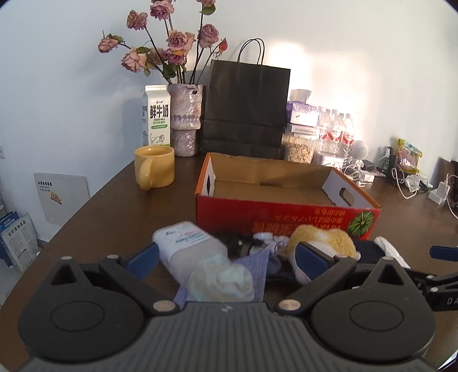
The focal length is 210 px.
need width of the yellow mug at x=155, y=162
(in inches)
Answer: ~3.6 inches
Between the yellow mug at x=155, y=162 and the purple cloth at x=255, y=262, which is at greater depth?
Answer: the yellow mug
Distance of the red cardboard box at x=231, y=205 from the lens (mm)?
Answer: ~303 millimeters
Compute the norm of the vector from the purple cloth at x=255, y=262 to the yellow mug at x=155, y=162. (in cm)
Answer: ~30.7 centimeters
